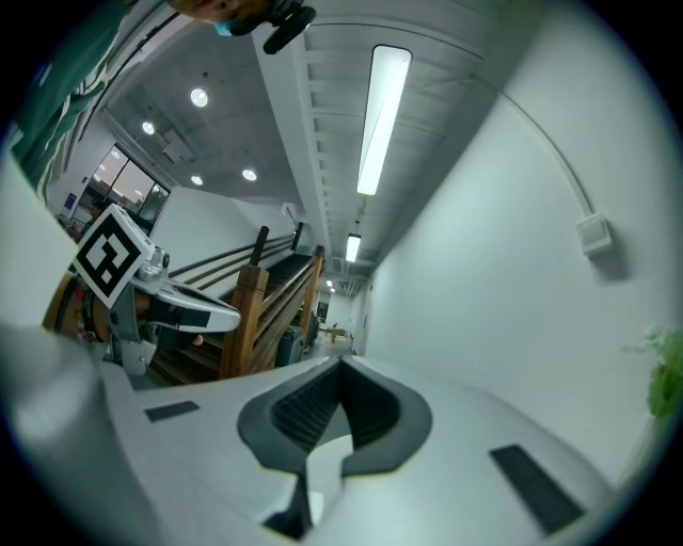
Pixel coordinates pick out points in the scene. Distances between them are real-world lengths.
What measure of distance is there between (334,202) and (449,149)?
160.8cm

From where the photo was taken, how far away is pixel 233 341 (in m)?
0.933

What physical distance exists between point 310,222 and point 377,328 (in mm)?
2021

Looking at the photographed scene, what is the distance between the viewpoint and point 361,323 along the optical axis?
4136 mm

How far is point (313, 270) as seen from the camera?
3.081 m

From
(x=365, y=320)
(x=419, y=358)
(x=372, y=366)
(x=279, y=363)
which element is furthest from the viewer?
(x=365, y=320)

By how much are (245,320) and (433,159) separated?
2084 millimetres

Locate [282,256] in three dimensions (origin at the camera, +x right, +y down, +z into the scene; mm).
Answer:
(-1691, -546, 4314)

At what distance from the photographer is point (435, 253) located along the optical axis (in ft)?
3.577

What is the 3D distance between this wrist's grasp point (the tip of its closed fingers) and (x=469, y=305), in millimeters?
841

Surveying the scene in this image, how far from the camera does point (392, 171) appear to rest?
1.514 meters

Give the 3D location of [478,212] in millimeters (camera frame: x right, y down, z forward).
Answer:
(704, -329, 655)

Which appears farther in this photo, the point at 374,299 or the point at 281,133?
the point at 374,299

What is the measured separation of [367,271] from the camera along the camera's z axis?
4.098 metres

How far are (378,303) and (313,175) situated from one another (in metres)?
2.205

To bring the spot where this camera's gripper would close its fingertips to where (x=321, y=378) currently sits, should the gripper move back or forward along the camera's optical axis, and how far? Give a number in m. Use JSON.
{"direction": "back", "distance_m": 0.021}

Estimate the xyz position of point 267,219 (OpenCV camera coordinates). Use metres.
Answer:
(-1.775, -1.341, 3.464)

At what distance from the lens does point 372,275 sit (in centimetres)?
388.7

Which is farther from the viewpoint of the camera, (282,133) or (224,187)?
(224,187)

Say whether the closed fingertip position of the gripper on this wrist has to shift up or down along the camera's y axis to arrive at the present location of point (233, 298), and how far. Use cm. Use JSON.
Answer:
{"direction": "down", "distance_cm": 10.2}

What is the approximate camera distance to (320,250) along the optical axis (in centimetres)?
329.6

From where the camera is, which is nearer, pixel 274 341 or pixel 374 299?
pixel 274 341

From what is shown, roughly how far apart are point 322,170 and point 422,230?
4.240 ft

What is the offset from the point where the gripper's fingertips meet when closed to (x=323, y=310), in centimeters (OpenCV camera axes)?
(-54.5, 97.2, 451.3)

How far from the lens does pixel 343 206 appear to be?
2277mm

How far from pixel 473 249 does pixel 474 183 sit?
387 millimetres

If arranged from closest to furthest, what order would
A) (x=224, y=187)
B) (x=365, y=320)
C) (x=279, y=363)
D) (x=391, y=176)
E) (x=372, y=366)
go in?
(x=372, y=366)
(x=391, y=176)
(x=279, y=363)
(x=224, y=187)
(x=365, y=320)
